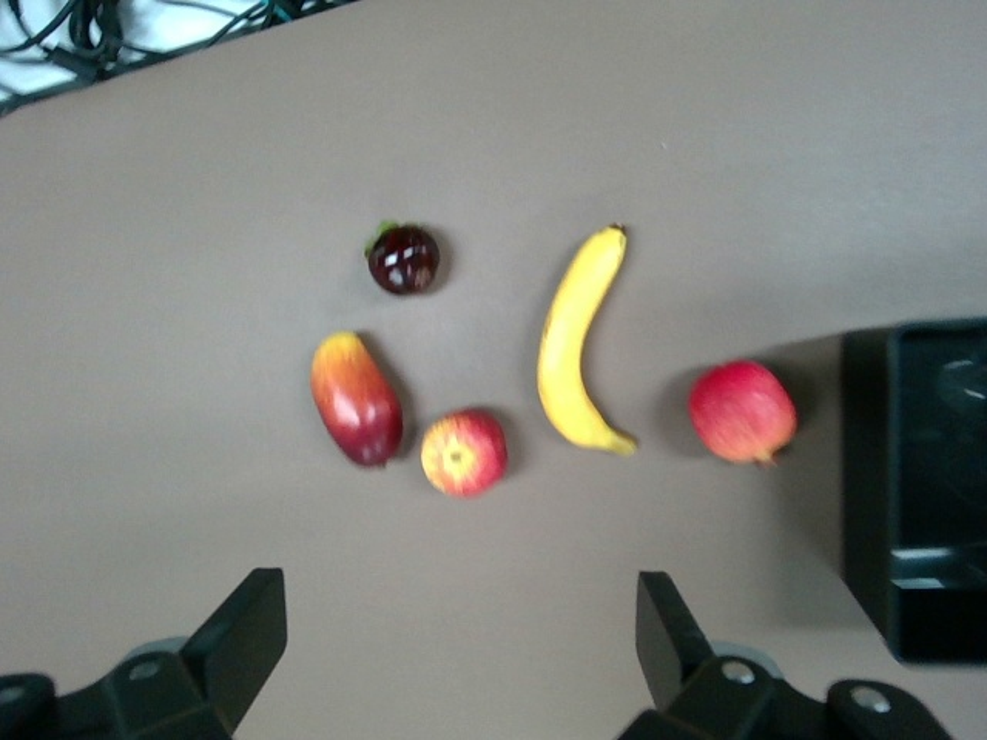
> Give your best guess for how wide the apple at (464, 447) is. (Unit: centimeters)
About 7.0 cm across.
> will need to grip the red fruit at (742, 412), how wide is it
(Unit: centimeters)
Approximately 6.9 cm.
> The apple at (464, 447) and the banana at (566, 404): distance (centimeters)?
Roughly 9.0 cm in a straight line.
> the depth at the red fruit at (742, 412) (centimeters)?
Estimated at 44.1 cm.
